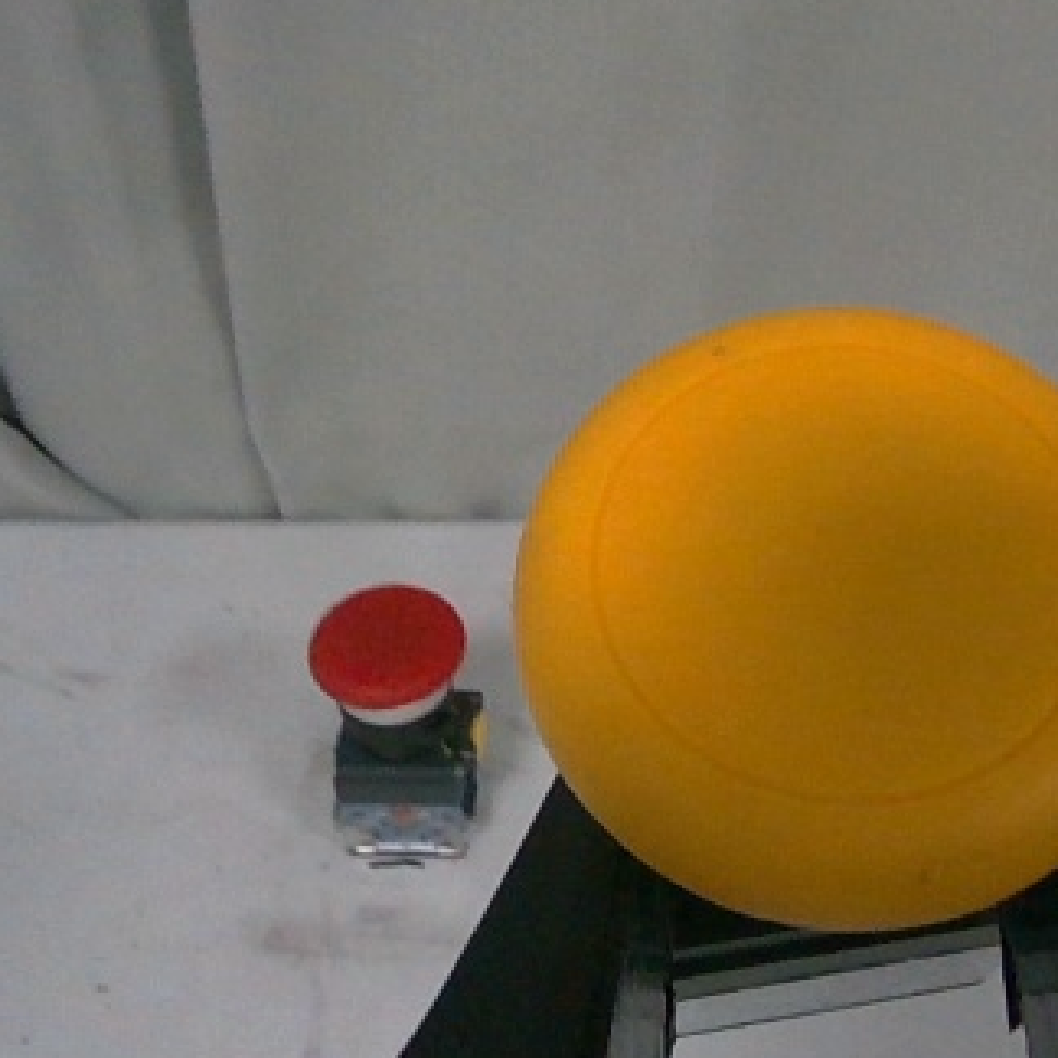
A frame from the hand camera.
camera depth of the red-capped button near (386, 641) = 31 cm
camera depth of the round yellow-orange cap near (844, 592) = 7 cm
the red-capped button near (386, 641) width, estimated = 4 cm
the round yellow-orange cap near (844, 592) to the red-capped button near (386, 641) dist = 26 cm
